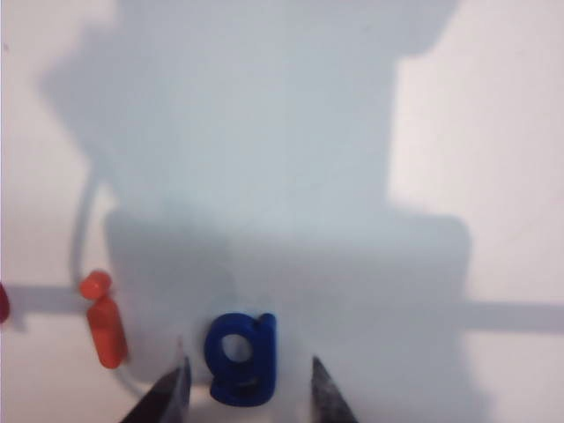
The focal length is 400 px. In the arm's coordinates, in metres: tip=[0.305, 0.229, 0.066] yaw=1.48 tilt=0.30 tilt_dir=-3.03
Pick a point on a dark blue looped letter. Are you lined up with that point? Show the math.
Dark blue looped letter: at (243, 383)
Spot straight below the gripper: (266, 304)
Error right in the picture ≈ -0.006 m
Error up in the picture ≈ -0.029 m
Picture right, in the arm's axes = (cos(yaw), sin(yaw)) = (cos(1.48), sin(1.48)) = (0.091, 0.996)
Picture up, in the arm's axes = (-sin(yaw), cos(yaw)) = (-0.996, 0.091)
Move = error right × picture right + error up × picture up = -0.006 × (0.091, 0.996) + (-0.029) × (-0.996, 0.091) = (0.028, -0.009) m
New position = tip + move = (0.305, 0.229) + (0.028, -0.009) = (0.333, 0.220) m
Length of the move = √(0.028² + (-0.009)²) = 0.029 m
Lined up (within 0.02 m)? 0.029 ≥ 0.02, so no
